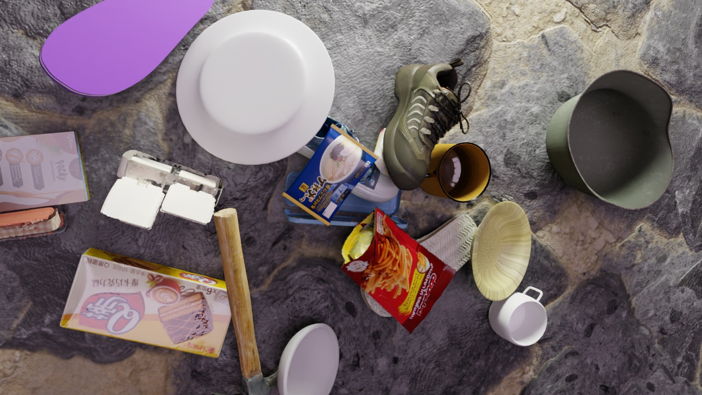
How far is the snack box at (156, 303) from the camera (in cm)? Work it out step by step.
Edge pixels: (71, 284), (230, 322)
True size parallel to the image plane ≈ 24.7 cm
Size in pixels = √((230 - 71)² + (322 - 284)²) = 163 px
Focal length ≈ 500 px
Distance = focal length × true size / size in pixels = 500 × 24.7 / 163 = 75.8 cm
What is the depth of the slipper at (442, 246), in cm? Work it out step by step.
Edge pixels: (366, 304), (476, 226)
True size parallel to the image plane ≈ 24.3 cm
Size in pixels = √((476 - 366)² + (304 - 226)²) = 135 px
Distance = focal length × true size / size in pixels = 500 × 24.3 / 135 = 90.0 cm
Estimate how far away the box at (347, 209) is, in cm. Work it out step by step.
Edge pixels: (284, 199), (399, 208)
True size parallel to the image plane ≈ 19.1 cm
Size in pixels = √((399 - 284)² + (208 - 199)²) = 115 px
Distance = focal length × true size / size in pixels = 500 × 19.1 / 115 = 83.0 cm
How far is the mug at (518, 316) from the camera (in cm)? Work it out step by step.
Edge pixels: (528, 286), (528, 346)
True size parallel to the image plane ≈ 11.5 cm
Size in pixels = 346 - 286 = 60 px
Distance = focal length × true size / size in pixels = 500 × 11.5 / 60 = 95.8 cm
